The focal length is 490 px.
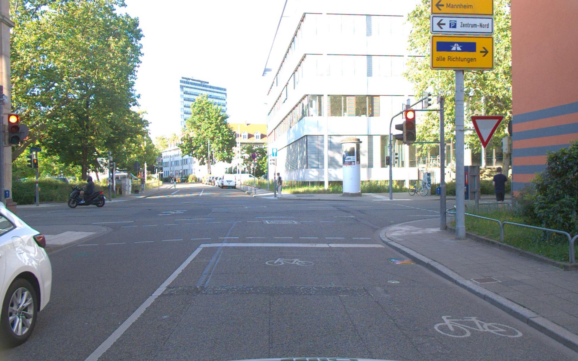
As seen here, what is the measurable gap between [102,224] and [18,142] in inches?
184

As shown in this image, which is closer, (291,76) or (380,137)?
(380,137)

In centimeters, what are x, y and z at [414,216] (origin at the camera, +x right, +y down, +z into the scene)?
(465, 142, 1881)

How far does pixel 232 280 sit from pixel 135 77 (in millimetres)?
31252

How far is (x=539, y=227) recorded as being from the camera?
10.5m

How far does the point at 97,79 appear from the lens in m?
33.0

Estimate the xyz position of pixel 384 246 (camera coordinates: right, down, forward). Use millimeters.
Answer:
(2126, 1540, 11403)

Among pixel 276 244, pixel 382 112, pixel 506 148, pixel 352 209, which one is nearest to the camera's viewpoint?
pixel 276 244

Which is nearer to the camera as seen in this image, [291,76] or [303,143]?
[303,143]

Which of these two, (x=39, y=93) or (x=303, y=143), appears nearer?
(x=39, y=93)

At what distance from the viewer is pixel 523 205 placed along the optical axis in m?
11.7

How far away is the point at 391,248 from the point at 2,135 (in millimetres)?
10923

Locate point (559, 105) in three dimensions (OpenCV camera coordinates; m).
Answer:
(8.17, -2.11, 14.97)

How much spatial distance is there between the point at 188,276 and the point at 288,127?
54707 mm

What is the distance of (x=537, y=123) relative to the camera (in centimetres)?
1603

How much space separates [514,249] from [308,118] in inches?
1509

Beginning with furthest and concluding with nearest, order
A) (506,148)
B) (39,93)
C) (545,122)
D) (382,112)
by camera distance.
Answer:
(382,112) > (39,93) > (506,148) > (545,122)

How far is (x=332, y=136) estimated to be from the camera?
156 ft

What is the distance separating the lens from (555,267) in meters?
7.82

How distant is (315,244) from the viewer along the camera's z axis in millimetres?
11401

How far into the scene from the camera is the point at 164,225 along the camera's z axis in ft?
54.0

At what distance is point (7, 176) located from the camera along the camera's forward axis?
14.2 meters

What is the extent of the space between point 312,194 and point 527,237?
2963cm
